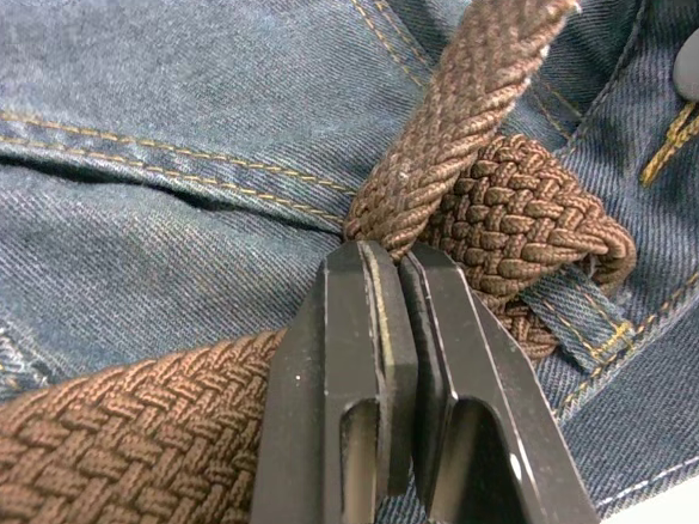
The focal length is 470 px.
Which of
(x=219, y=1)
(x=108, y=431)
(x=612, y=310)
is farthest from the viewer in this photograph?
(x=219, y=1)

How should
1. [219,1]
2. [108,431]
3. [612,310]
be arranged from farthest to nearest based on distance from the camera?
[219,1] > [612,310] > [108,431]

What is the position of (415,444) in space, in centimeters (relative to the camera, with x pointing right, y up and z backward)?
(0.9, -2.5, -6.6)

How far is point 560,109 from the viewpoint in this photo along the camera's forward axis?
0.384ft

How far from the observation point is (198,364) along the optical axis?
7.5 cm

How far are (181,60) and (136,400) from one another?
0.268ft

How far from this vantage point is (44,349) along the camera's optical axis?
3.22 inches

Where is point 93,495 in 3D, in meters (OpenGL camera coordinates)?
(-0.034, -0.031, -0.062)

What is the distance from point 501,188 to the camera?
8.7cm

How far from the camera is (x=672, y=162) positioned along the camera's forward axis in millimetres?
99

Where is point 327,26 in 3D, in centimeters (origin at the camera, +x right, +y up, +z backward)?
(-0.6, 6.3, -12.5)

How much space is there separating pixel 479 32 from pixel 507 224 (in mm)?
34

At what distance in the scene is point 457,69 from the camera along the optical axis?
0.275ft

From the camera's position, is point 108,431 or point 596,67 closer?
point 108,431

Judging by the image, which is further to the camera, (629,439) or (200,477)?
(629,439)

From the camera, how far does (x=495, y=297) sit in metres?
0.09

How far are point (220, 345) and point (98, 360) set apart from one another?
0.03m

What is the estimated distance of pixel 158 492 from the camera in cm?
6.4

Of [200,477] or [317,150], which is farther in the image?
[317,150]

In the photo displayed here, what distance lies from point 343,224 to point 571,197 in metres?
0.04

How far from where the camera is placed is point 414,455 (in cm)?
6.7
